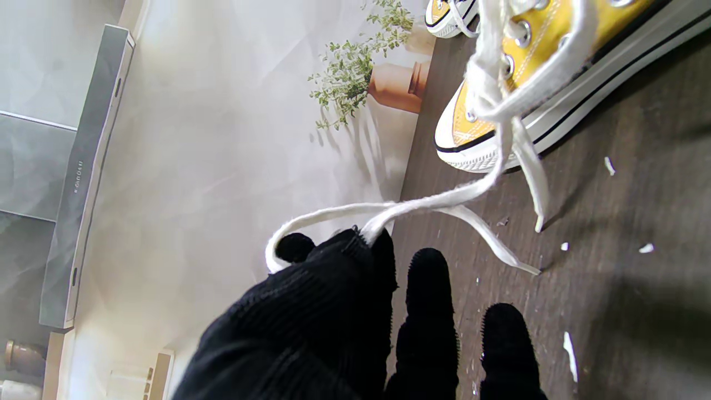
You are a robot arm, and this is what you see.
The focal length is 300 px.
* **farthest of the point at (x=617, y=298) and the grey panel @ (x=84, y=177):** grey panel @ (x=84, y=177)
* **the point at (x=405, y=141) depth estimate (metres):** 0.56
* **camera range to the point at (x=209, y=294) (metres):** 0.54
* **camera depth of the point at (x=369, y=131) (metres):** 0.56
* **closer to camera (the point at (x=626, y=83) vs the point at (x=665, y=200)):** point at (x=665, y=200)
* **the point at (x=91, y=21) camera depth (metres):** 0.52
